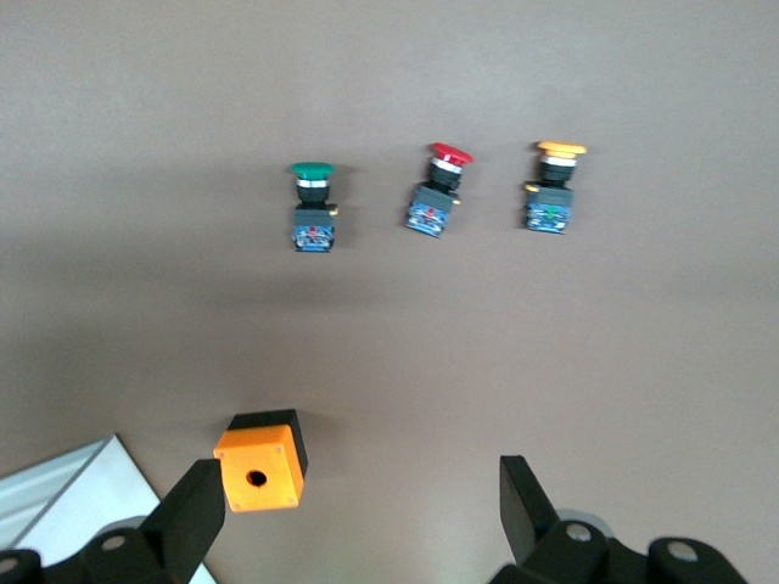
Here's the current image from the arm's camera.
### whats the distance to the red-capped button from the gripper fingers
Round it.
My estimate: 30 cm.

